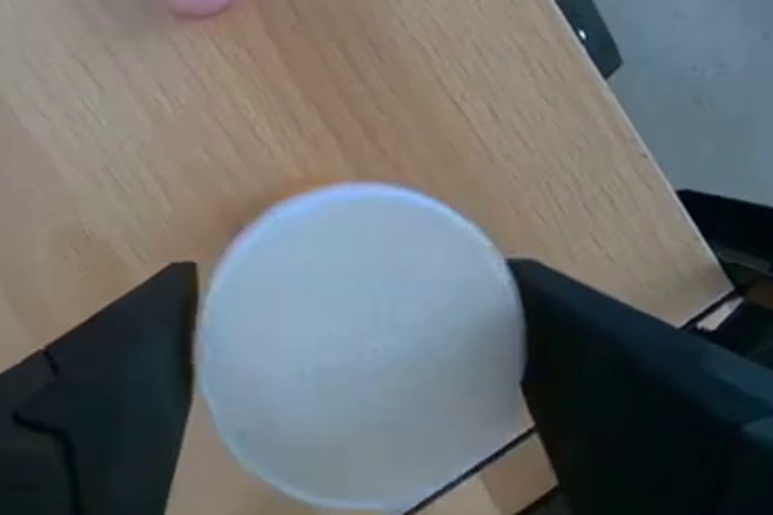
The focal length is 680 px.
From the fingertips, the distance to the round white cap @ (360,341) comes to 0.018 m.
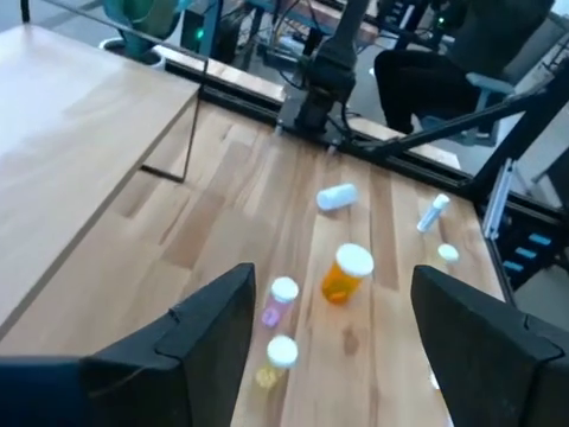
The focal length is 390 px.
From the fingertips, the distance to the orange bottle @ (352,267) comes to 0.335 m.
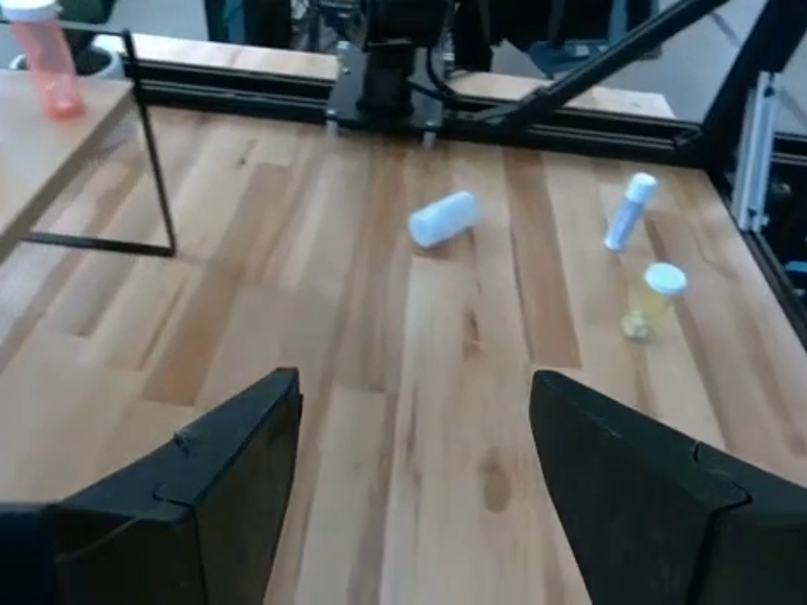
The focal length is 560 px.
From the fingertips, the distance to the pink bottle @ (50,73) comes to 0.317 m.
